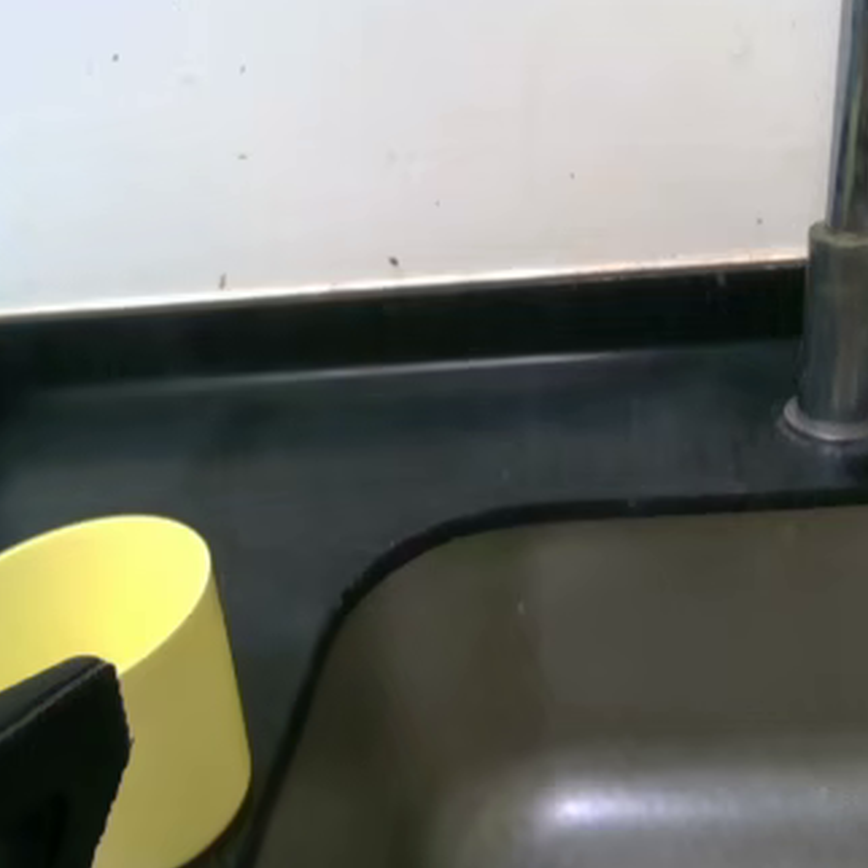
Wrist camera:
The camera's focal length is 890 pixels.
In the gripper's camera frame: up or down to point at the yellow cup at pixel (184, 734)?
down

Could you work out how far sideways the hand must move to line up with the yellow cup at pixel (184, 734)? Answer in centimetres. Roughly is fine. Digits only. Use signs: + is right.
-10

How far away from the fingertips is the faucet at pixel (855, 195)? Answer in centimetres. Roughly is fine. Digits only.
33

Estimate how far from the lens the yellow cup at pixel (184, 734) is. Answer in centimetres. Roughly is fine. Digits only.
23

